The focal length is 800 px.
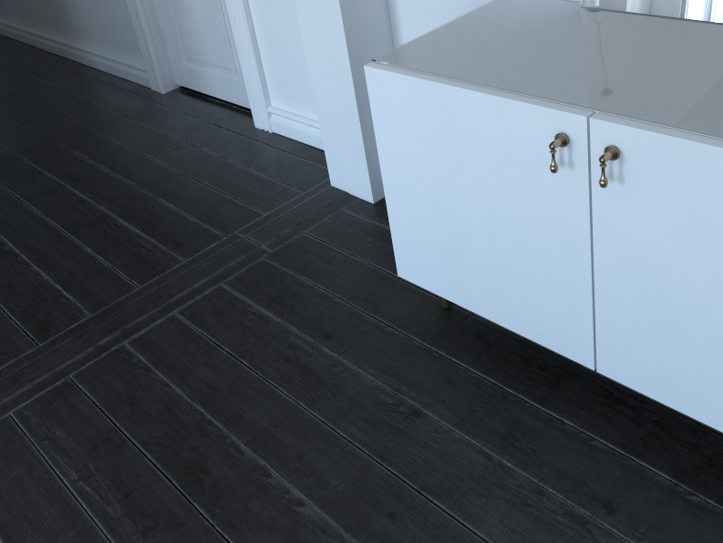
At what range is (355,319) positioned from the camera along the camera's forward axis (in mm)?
2267

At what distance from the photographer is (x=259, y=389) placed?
210cm

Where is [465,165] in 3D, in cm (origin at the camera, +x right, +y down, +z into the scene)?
(23, -23, 177)

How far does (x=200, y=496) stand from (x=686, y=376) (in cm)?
105

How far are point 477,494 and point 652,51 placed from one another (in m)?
6.90

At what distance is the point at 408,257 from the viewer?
2113mm

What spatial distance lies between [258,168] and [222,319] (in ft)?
3.07

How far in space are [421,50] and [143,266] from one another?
456 cm

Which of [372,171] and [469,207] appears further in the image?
[372,171]

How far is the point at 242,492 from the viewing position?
1841mm

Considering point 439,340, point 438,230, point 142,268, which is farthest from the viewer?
point 142,268

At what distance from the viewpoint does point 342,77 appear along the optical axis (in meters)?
2.53

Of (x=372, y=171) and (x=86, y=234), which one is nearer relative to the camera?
(x=372, y=171)

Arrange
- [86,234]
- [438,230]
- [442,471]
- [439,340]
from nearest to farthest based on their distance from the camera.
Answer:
1. [442,471]
2. [438,230]
3. [439,340]
4. [86,234]

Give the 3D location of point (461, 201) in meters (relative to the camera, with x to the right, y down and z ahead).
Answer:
(0.23, -0.16, 1.84)

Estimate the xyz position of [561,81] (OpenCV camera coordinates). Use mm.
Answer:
(1920, -1814, 7601)

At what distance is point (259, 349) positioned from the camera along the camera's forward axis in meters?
2.22

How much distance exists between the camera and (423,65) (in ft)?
22.3

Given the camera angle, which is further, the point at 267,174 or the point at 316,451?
the point at 267,174

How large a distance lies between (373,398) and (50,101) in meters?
2.96

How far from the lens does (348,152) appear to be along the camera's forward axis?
272cm

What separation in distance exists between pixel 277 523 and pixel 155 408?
52 centimetres

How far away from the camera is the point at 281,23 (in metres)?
2.97
